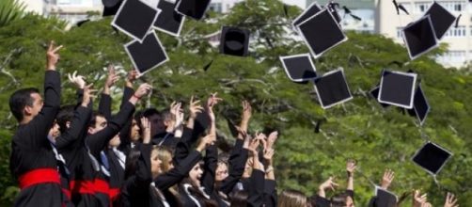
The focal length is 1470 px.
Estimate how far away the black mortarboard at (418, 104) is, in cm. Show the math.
Edge pixels: (419, 83), (421, 124)
Actual span ~ 37.7 cm
Span in the image = sqrt((421 - 419)**2 + (124 - 83)**2) = 41 px
Distance from the camera = focal length * actual span / span in the image = 1470 * 37.7 / 41 = 1351.7 cm
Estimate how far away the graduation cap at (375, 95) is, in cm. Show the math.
Edge pixels: (373, 88), (384, 107)
Actual span ~ 20.9 cm
Span in the image = sqrt((384 - 373)**2 + (107 - 88)**2) = 22 px
Distance from the camera = focal length * actual span / span in the image = 1470 * 20.9 / 22 = 1396.5 cm
